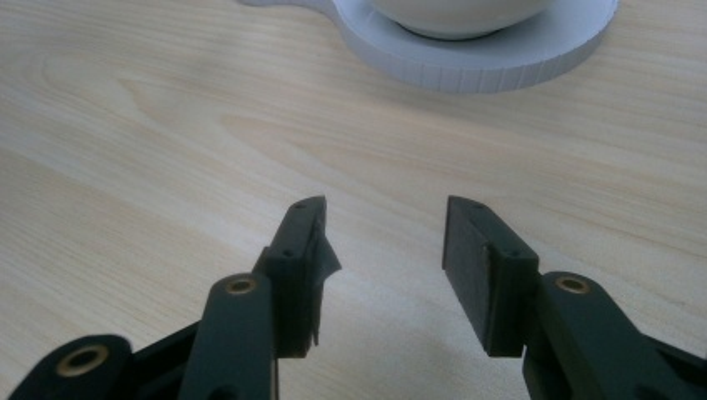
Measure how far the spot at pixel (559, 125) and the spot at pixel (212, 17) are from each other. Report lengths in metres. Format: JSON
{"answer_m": 0.237}
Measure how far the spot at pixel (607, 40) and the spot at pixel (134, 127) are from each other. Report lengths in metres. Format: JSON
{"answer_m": 0.276}
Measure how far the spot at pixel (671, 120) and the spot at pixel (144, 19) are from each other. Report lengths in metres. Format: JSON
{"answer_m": 0.334}
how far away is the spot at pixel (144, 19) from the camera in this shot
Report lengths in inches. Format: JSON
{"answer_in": 10.4}
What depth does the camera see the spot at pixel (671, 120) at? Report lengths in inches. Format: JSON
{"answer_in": 6.8}
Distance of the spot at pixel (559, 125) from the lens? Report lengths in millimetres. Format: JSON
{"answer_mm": 178}
